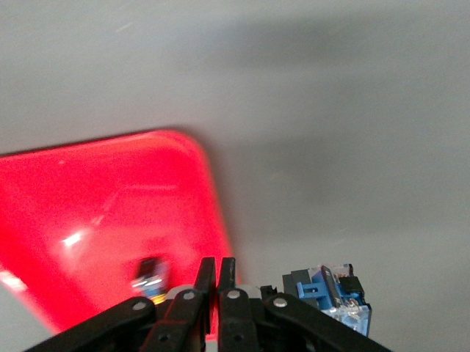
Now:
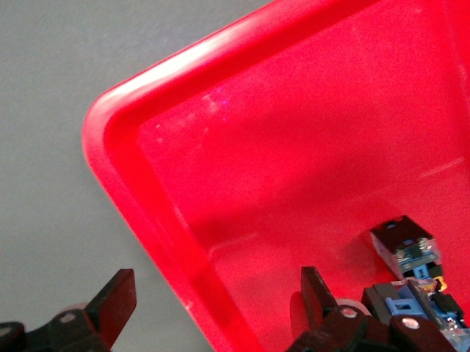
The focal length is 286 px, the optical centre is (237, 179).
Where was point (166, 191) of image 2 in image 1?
[2, 212]
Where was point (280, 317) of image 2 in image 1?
[87, 289]
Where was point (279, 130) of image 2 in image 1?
[79, 197]
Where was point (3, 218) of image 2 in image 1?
out of view
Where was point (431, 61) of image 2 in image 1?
[175, 184]
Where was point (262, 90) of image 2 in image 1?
[66, 175]
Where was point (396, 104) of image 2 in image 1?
[154, 200]
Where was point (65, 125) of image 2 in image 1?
out of view
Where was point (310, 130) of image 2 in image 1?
[99, 201]
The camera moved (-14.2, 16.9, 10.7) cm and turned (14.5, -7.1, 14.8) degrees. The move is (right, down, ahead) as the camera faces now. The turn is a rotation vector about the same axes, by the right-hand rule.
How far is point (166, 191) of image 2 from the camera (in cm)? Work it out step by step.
Same point in image 1: (2, 212)
Lens distortion: small
Without the rotation = (2, 212) rotated by (-14.5, 7.1, -14.8) degrees = (64, 338)
Shift in y = 338 - 191 = 147 px
Pixels from centre = 338 - 179 = 159 px
Depth = (focal length · move down - pixels from centre · move ahead) / shift = (286 · 16.9 - 159 · 10.7) / 147 = (4833.4 - 1701.3) / 147 = 3132.1 / 147 = 21.3 cm
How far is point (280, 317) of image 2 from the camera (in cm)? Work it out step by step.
Same point in image 1: (87, 289)
Lens distortion: small
Without the rotation = (87, 289) rotated by (-14.5, 7.1, -14.8) degrees = (155, 410)
Shift in x = 155 - 280 = -125 px
Pixels from centre = 155 - 237 = -82 px
Depth = (focal length · move right - pixels from centre · move ahead) / shift = (286 · (-14.2) - (-82) · 10.7) / (-125) = (-4061.2 - (-877.4)) / (-125) = -3183.8 / (-125) = 25.5 cm
